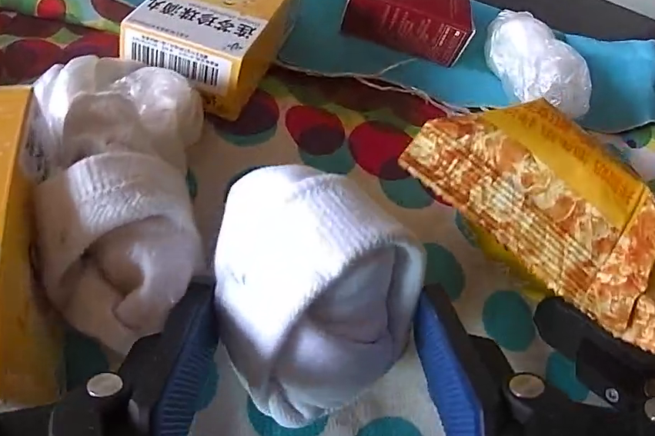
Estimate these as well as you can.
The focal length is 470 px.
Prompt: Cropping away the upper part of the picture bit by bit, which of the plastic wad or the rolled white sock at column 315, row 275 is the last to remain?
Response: the rolled white sock

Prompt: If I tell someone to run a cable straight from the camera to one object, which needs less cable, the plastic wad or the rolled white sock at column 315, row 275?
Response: the rolled white sock

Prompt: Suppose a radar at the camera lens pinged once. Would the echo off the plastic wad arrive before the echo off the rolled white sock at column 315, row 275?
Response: no

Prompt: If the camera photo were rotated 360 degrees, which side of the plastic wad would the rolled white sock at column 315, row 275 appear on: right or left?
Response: left

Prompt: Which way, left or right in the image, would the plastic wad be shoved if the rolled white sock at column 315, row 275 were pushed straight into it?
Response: right

